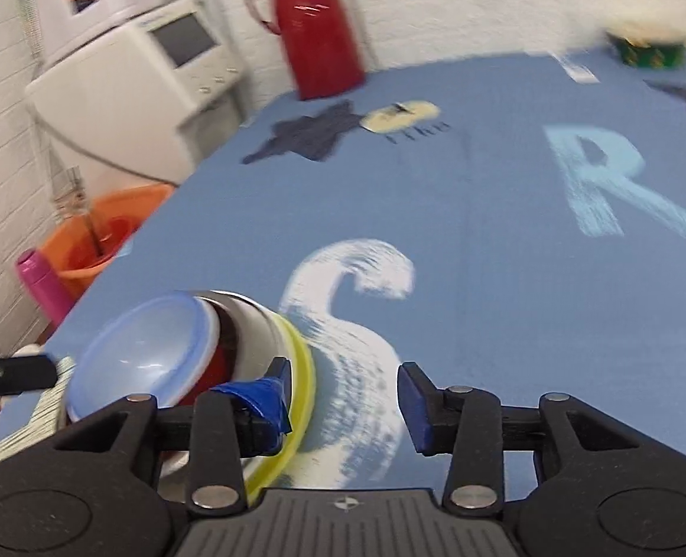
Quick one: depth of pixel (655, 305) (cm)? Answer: 23.2
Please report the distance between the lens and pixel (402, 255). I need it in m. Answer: 0.346
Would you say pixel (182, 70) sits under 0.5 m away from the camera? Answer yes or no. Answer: no
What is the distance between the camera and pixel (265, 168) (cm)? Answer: 56.6
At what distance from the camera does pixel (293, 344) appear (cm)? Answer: 26.1
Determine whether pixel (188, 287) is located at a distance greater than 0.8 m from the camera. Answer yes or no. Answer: no
